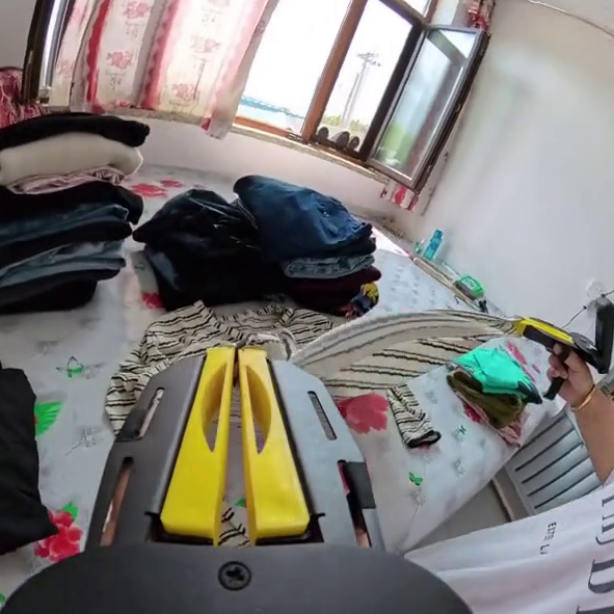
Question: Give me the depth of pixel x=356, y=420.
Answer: The estimated depth of pixel x=356, y=420 from the camera is 2.2 feet.

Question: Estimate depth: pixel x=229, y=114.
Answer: By my estimate, pixel x=229, y=114 is 5.0 feet from the camera.

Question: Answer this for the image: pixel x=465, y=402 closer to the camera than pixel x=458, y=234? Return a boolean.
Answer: true

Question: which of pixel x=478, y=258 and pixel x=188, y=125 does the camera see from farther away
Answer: Of pixel x=478, y=258 and pixel x=188, y=125, the more remote from the camera is pixel x=478, y=258.

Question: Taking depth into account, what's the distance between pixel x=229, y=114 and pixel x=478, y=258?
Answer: The actual distance between pixel x=229, y=114 and pixel x=478, y=258 is close to 6.5 feet.

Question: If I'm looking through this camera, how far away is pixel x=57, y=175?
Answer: The depth of pixel x=57, y=175 is 1.4 feet.

